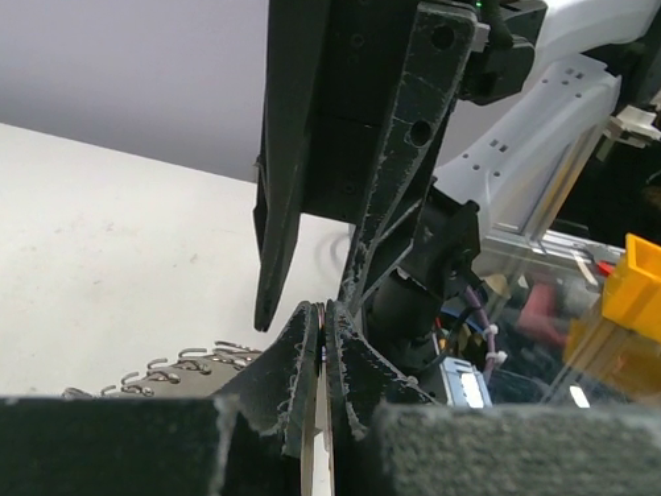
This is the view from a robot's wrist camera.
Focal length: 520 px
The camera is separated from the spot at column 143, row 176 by 25.3 inches.
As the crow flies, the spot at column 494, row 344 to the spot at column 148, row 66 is 21.7 inches.
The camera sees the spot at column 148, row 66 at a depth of 26.8 inches.
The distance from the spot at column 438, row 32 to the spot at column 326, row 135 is 2.3 inches.
